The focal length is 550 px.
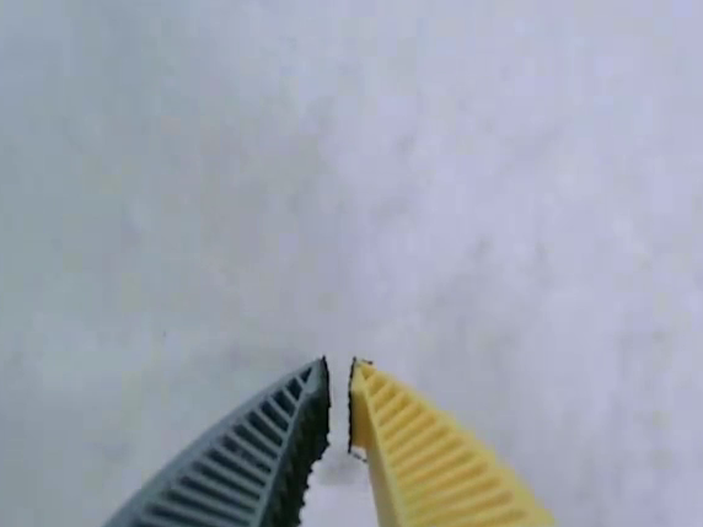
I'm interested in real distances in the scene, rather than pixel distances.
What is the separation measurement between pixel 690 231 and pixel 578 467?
73mm

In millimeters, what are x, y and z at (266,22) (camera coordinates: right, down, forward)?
(-22, -63, 146)

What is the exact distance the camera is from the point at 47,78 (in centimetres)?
14.2

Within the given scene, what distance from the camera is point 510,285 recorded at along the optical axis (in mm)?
152

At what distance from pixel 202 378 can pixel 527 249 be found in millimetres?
94

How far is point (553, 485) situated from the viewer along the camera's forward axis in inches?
6.00

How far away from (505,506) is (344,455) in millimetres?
63

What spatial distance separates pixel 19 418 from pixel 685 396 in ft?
0.587

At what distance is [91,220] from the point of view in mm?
143

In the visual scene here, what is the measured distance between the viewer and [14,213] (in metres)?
0.141

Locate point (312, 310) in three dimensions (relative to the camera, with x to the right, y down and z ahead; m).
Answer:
(-0.010, 0.012, 0.147)

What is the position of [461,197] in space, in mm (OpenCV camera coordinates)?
(30, -18, 151)

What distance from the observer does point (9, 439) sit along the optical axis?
14.0cm

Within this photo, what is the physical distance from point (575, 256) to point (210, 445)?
0.109 m

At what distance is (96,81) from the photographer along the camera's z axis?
0.143 meters

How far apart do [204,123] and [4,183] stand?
52mm

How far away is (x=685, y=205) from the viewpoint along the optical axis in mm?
156

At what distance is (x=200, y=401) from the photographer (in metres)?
0.145
